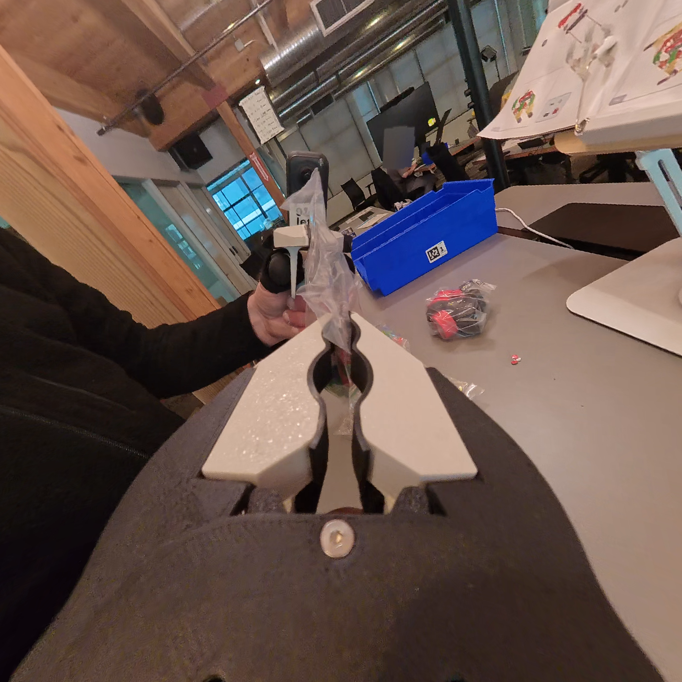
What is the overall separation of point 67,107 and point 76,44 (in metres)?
0.577

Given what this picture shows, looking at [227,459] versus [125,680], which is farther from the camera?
[227,459]

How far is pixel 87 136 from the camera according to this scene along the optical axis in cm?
302.8

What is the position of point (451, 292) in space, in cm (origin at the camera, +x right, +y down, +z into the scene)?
(16.2, -7.1, 41.9)

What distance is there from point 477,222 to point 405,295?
0.202m

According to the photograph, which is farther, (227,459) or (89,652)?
(227,459)

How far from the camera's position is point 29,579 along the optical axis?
0.191 metres

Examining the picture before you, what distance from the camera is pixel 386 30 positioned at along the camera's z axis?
470.7 cm

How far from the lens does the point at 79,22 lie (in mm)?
2612

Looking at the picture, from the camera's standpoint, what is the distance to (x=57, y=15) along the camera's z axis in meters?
2.445

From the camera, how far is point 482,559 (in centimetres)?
4.7

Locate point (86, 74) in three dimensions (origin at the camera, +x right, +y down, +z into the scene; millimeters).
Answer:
(-2826, -2956, 3177)

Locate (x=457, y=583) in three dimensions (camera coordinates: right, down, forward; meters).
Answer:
(0.018, 0.038, 0.044)

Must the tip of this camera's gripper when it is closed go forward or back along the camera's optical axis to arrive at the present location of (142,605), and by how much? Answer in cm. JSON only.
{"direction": "back", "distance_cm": 11.1}

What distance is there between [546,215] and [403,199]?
425.1 cm

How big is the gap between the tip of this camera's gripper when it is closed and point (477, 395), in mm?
226

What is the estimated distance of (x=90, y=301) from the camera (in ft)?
1.229

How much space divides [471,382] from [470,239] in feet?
1.249

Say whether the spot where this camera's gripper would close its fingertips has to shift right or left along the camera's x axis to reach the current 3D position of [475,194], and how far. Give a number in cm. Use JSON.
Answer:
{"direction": "right", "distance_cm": 25.2}

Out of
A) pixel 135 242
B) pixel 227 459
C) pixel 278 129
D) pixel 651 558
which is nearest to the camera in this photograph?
pixel 227 459

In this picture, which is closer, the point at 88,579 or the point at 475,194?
the point at 88,579

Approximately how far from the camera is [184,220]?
4353 mm

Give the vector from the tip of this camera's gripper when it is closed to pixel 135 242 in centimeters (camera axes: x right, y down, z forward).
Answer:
(-48.8, -21.9, 52.7)

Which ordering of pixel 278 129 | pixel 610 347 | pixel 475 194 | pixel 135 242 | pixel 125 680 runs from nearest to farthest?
pixel 125 680, pixel 610 347, pixel 475 194, pixel 135 242, pixel 278 129

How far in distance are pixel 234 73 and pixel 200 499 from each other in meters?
5.821

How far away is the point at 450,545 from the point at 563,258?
50.3 centimetres

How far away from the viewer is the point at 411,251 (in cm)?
57.7
